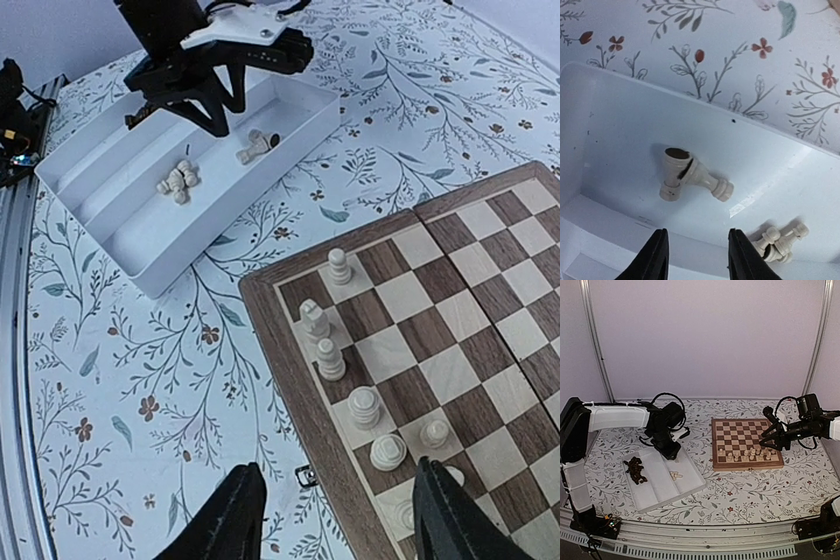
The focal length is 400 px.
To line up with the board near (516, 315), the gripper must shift right.
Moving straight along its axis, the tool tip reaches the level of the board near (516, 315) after 15.2 cm.
